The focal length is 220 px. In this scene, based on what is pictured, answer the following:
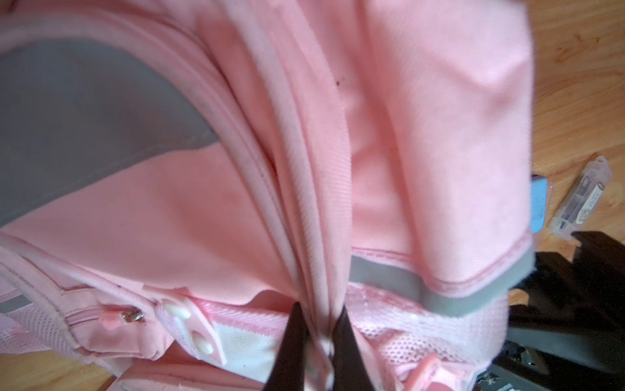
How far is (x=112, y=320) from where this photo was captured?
0.171m

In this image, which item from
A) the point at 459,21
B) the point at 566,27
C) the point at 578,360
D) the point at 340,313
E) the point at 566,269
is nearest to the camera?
the point at 459,21

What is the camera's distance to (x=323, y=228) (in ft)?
0.224

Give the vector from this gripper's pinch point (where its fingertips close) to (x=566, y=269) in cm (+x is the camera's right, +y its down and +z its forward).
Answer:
(15.7, -0.3, 4.4)

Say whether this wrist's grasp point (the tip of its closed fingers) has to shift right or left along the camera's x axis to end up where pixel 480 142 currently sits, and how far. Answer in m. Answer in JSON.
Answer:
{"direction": "right", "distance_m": 0.042}

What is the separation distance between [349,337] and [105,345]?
220 mm

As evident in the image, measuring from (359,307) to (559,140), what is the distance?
1.522ft

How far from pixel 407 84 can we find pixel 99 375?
42.5 cm

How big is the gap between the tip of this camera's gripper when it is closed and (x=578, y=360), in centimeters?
14.2

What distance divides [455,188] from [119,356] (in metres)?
0.270

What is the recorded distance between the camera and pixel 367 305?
101mm

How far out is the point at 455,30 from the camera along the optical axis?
5.1cm

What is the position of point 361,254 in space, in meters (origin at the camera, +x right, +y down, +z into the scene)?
(0.019, 0.026, 0.094)

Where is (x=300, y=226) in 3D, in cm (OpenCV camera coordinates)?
(-0.5, 1.1, 6.7)

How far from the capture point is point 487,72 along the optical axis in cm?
5.4

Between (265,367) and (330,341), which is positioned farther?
(265,367)

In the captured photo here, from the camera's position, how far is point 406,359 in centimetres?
10.1

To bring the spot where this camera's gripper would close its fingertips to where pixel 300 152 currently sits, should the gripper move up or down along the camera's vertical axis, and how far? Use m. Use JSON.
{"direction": "up", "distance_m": 0.061}

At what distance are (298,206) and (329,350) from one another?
0.055m

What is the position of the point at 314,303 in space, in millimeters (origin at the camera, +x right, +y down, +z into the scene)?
(-1, 39, 78)

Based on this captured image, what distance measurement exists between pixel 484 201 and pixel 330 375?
77 mm

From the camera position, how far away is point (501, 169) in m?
0.058

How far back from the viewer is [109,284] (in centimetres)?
13.6

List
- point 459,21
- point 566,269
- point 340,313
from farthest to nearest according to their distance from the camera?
point 566,269, point 340,313, point 459,21

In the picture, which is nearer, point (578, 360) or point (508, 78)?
point (508, 78)

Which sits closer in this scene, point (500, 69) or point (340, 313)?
point (500, 69)

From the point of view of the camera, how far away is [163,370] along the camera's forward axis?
0.186 metres
